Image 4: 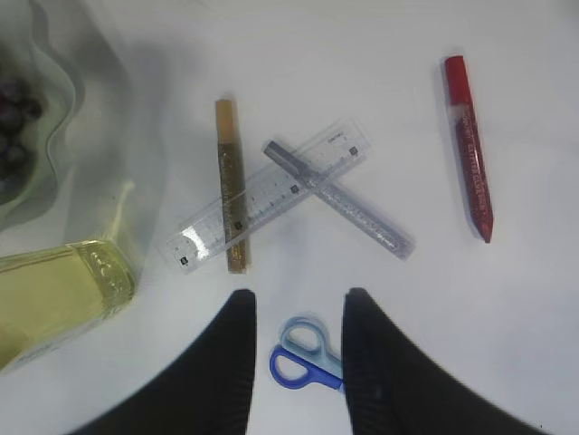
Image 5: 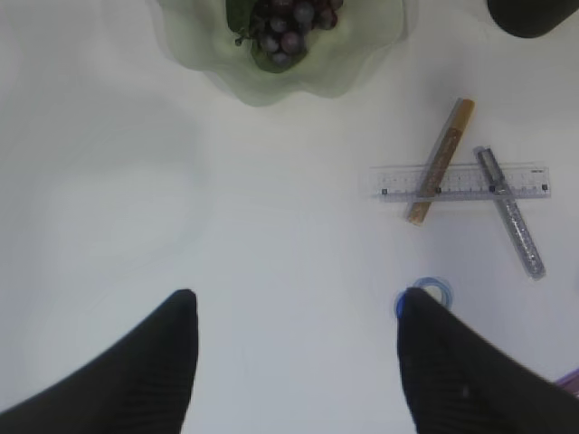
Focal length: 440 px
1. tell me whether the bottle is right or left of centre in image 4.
left
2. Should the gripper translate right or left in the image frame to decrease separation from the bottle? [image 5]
right
